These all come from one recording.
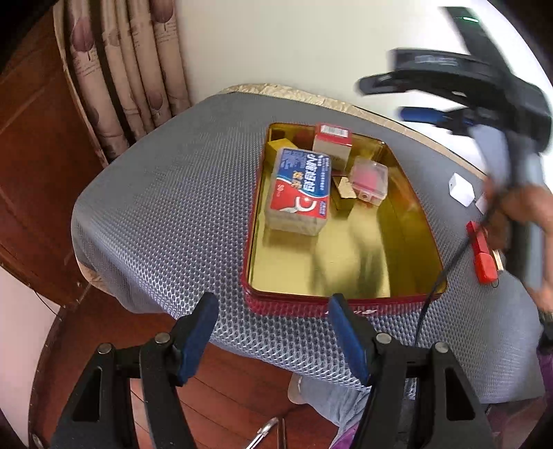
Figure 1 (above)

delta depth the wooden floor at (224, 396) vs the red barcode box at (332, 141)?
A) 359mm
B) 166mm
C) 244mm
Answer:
A) 359mm
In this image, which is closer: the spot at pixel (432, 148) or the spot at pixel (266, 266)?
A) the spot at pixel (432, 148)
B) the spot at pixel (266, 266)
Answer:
B) the spot at pixel (266, 266)
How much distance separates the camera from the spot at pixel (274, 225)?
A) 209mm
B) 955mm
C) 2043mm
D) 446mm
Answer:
A) 209mm
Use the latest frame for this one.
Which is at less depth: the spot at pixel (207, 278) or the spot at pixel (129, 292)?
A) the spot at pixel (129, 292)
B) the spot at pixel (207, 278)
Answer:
B) the spot at pixel (207, 278)
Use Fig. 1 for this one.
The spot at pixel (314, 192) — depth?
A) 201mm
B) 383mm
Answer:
A) 201mm
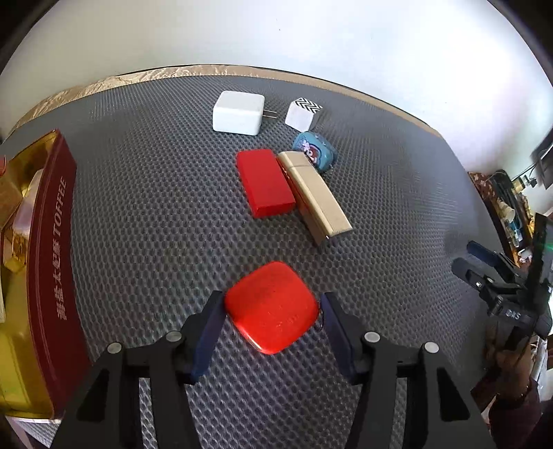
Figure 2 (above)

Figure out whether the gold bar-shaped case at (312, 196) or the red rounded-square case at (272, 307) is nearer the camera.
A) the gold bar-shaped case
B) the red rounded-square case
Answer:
B) the red rounded-square case
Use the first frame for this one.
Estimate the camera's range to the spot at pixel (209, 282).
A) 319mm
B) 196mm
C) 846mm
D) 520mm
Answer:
B) 196mm
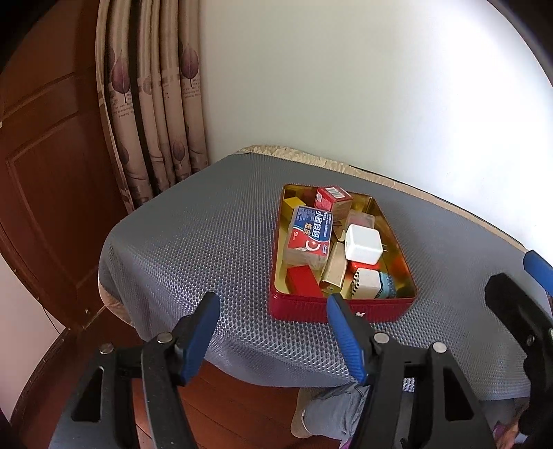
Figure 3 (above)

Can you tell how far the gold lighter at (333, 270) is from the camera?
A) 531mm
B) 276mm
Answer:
B) 276mm
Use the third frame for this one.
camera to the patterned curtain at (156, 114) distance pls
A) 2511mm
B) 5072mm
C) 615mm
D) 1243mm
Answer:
C) 615mm
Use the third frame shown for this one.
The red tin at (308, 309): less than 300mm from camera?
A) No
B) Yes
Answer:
B) Yes
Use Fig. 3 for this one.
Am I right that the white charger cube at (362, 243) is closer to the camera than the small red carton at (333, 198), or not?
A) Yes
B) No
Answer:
A) Yes
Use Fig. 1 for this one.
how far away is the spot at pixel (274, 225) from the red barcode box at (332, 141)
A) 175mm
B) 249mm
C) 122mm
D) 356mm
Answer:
C) 122mm
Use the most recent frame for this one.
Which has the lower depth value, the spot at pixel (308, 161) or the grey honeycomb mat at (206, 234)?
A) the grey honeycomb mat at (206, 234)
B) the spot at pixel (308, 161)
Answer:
A) the grey honeycomb mat at (206, 234)
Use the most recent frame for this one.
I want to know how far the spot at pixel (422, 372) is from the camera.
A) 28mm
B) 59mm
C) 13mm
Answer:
B) 59mm
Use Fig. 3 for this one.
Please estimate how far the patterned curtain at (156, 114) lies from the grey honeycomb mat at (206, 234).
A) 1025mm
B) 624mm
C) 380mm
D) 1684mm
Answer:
B) 624mm
